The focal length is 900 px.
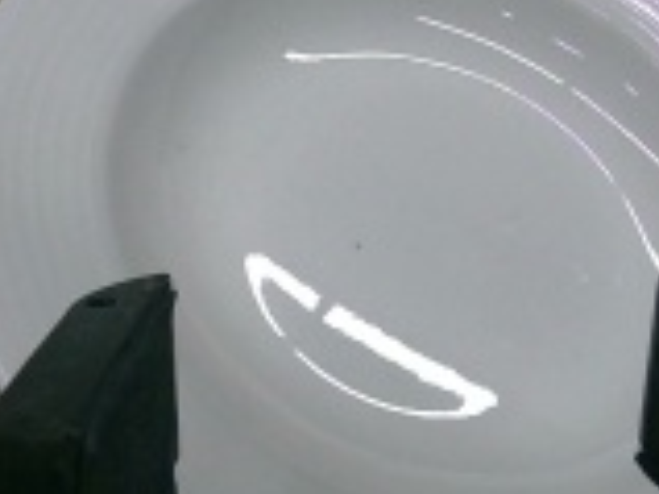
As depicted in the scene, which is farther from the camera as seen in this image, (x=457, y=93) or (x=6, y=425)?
(x=457, y=93)

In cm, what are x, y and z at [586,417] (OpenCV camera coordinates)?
(5.6, 3.7, 19.4)

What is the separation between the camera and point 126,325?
8.8cm

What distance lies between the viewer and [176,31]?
21.1 cm

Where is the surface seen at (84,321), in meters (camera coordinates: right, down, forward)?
(-0.024, 0.008, 0.089)

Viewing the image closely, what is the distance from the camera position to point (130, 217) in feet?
0.611

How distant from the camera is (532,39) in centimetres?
24.7

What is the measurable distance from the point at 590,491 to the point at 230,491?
0.072m

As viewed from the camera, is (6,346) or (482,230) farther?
(482,230)

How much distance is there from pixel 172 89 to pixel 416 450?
9.8 centimetres

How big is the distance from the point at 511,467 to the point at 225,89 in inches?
4.35

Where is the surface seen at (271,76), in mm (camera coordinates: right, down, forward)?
(-14, -42, 227)

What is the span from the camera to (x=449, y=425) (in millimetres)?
189

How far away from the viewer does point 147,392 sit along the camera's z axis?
8.6cm

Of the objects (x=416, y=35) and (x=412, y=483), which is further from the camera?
(x=416, y=35)

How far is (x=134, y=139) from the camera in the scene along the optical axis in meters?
0.196

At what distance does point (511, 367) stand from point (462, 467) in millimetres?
32

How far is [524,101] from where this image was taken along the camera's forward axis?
243 millimetres

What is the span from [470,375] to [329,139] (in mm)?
68

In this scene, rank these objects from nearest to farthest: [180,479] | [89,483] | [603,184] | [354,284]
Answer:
1. [89,483]
2. [180,479]
3. [354,284]
4. [603,184]

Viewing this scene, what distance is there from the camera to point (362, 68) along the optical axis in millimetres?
237

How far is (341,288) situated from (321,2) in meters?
0.079

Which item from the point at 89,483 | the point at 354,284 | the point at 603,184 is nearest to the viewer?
the point at 89,483
